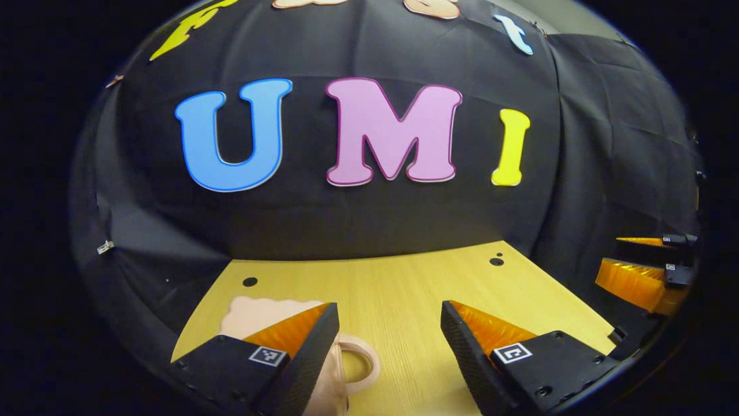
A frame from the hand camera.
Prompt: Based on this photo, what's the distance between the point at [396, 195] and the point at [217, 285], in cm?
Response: ~69.3 centimetres

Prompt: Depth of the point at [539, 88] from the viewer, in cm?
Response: ~47.7 centimetres

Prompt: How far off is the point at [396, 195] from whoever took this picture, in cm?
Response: ~60.8 centimetres

